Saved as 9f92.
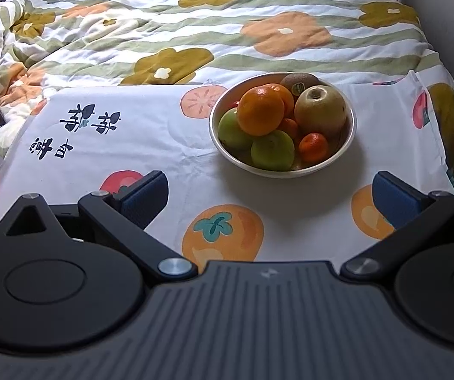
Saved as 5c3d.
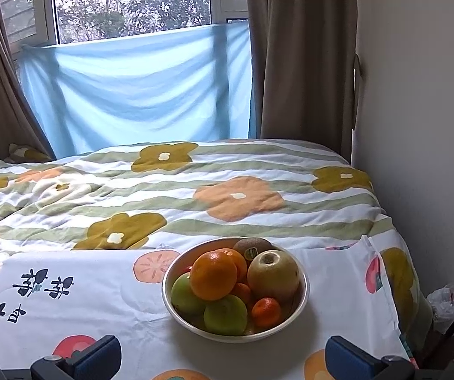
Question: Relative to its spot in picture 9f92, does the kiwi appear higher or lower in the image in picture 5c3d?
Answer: Lower

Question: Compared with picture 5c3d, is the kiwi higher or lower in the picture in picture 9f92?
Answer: Higher

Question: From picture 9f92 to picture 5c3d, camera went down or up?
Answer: Up

